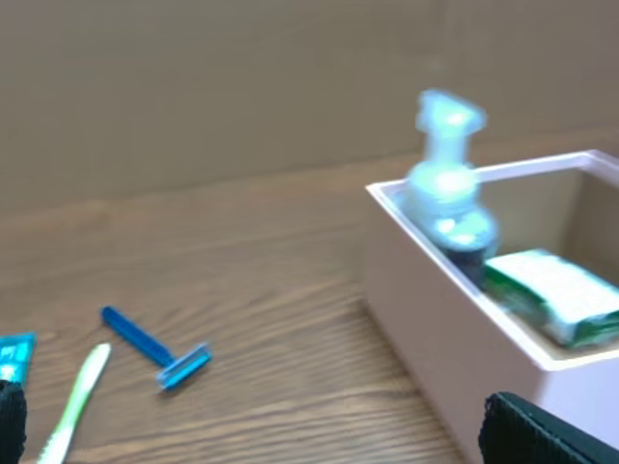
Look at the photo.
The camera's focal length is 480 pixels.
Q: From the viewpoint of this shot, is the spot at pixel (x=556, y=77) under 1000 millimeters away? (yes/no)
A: yes
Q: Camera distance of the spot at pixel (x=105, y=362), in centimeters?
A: 33.9 centimeters from the camera.
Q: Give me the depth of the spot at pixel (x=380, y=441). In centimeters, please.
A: Looks like 28.8 centimeters.
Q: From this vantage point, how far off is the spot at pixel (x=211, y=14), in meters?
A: About 0.518 meters from the camera.
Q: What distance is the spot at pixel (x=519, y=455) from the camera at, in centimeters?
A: 8.7 centimeters, roughly.
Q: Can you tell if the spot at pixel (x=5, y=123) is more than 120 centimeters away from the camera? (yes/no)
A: no
